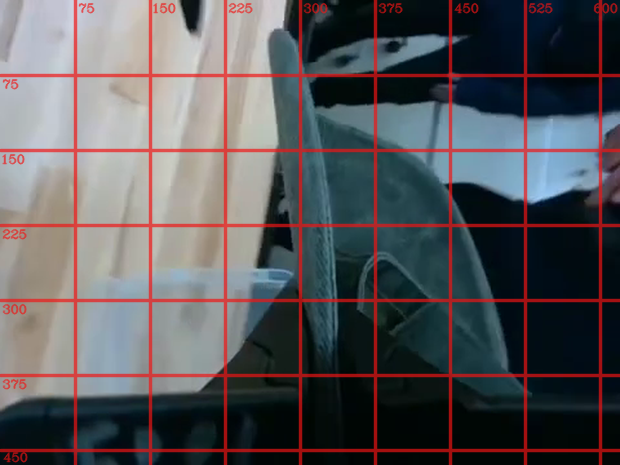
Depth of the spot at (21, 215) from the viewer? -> approximately 0.366 meters
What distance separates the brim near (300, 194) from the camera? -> approximately 0.096 meters
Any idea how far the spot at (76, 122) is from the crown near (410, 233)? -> approximately 0.351 meters
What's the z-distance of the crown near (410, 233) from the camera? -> approximately 0.218 meters
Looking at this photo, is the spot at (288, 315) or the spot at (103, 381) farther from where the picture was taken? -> the spot at (103, 381)
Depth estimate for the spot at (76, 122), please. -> approximately 0.396 meters
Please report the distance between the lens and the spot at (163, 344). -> approximately 0.470 meters
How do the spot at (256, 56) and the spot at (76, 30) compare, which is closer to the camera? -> the spot at (76, 30)
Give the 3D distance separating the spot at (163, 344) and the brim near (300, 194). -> approximately 0.433 meters
